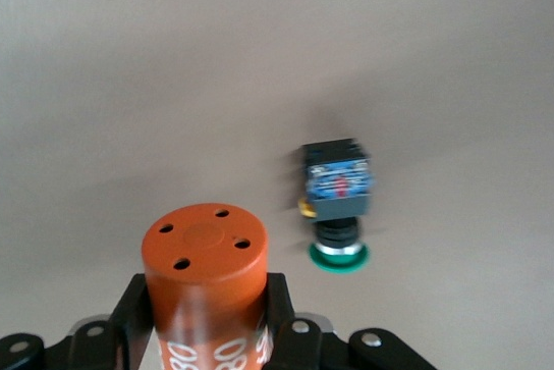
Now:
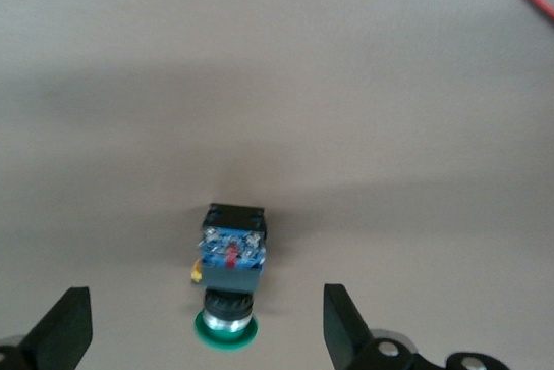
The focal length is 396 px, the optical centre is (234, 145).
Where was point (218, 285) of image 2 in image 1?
[332, 216]
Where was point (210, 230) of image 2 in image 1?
[316, 169]
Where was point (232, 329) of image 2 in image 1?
[349, 253]
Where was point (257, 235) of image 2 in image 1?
[363, 162]
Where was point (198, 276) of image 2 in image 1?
[310, 213]
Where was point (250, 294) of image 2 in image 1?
[357, 219]
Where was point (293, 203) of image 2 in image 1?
[381, 126]
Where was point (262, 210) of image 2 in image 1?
[353, 140]
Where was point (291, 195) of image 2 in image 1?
[378, 119]
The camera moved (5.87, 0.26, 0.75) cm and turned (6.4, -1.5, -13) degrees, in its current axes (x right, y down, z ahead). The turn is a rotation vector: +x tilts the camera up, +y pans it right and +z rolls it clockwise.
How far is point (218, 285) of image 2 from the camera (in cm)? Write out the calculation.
In image 1: (332, 216)
Lens distortion: small
Without the rotation = (332, 216) rotated by (-6.4, 1.5, 13) degrees = (322, 285)
Shift in x = 322 − 218 = 104 px
Pixels from centre = 322 − 234 = 88 px
Depth = (focal length × move right − pixels from centre × move ahead) ÷ shift = (396 × 5.87 − 88 × 0.75) ÷ 104 = (2324.52 − 66) ÷ 104 = 2258.52 ÷ 104 = 21.7 cm
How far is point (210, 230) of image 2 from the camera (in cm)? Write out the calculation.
In image 1: (316, 169)
Lens distortion: small
Without the rotation = (316, 169) rotated by (-6.4, 1.5, 13) degrees = (315, 233)
Shift in x = 315 − 210 = 105 px
Pixels from centre = 315 − 234 = 81 px
Depth = (focal length × move right − pixels from centre × move ahead) ÷ shift = (396 × 5.87 − 81 × 0.75) ÷ 105 = (2324.52 − 60.75) ÷ 105 = 2263.77 ÷ 105 = 21.6 cm
